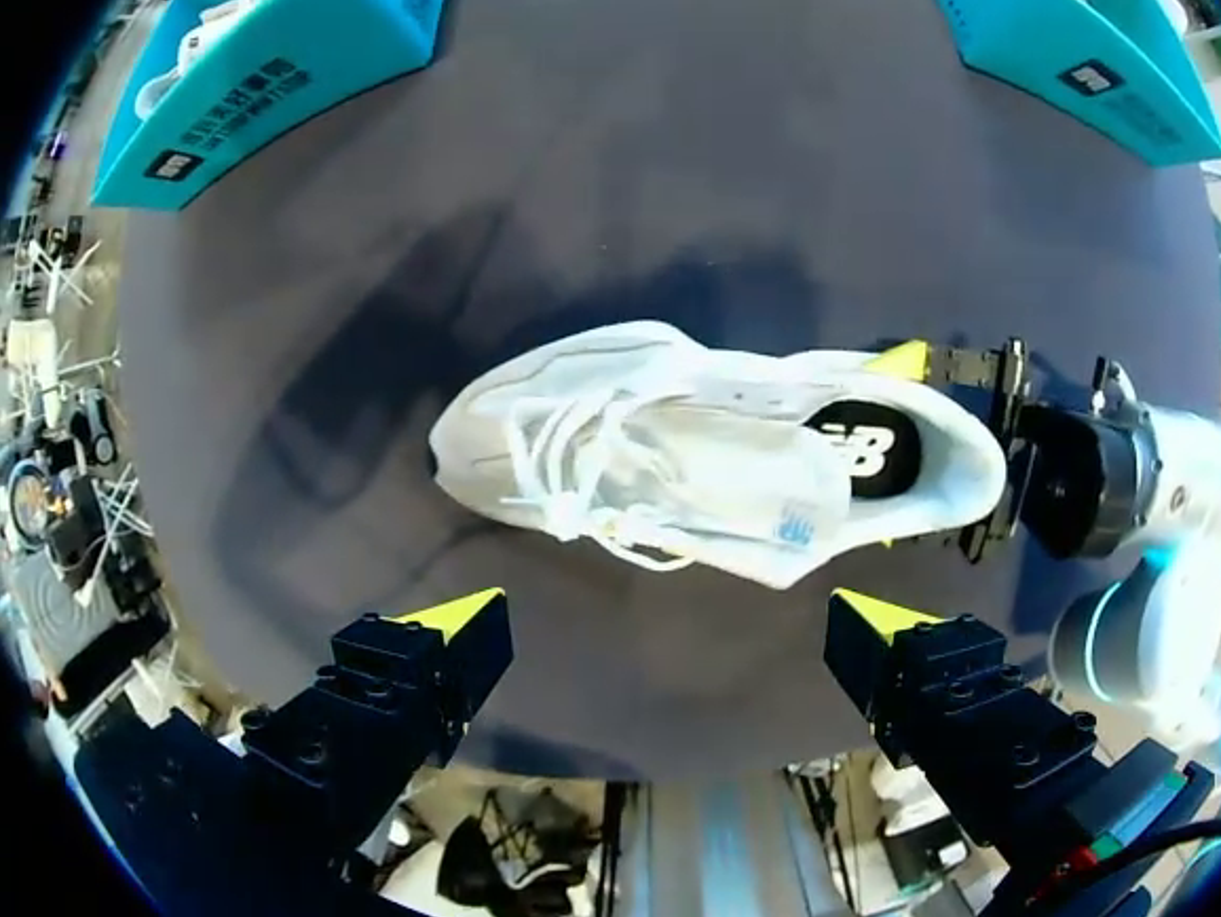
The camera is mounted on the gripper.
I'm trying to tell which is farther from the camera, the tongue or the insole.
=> The insole
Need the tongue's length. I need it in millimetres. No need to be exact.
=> 94 mm
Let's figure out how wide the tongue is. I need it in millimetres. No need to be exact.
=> 46 mm
